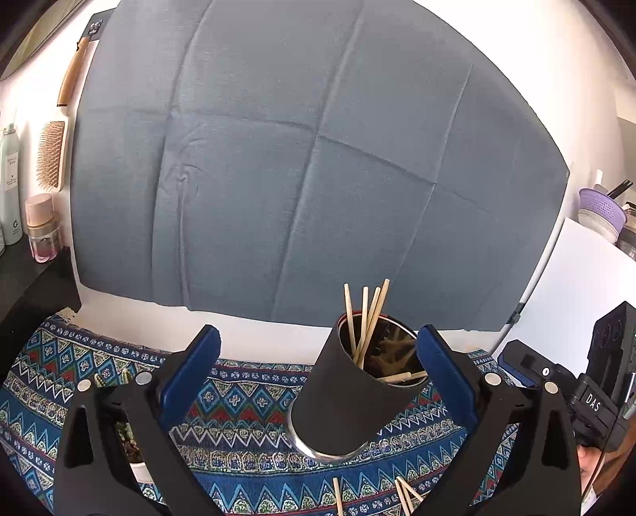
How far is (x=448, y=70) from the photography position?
0.872 feet

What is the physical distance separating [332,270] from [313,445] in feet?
0.84

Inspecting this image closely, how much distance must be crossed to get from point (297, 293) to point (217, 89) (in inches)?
12.88

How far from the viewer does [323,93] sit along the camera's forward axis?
0.864 feet

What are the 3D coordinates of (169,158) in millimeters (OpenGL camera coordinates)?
(-192, 130, -258)

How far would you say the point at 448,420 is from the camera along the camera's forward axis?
0.996 ft

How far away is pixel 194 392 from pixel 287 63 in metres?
0.34

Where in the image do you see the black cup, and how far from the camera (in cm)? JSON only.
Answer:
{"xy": [349, 401], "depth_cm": 17.9}

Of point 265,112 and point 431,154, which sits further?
point 431,154

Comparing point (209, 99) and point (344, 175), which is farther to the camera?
point (344, 175)

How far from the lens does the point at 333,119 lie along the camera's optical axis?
11.06 inches

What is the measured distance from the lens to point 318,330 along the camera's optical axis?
0.44 m

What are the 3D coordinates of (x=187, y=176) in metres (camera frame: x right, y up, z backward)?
(-0.170, 0.107, -0.275)

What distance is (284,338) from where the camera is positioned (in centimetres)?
41.4

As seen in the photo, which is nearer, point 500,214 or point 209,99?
point 209,99

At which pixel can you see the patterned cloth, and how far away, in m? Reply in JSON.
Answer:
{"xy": [247, 396], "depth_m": 0.268}

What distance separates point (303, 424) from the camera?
22.4cm

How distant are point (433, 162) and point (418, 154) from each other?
3.4 centimetres

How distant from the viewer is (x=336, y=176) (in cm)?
31.7
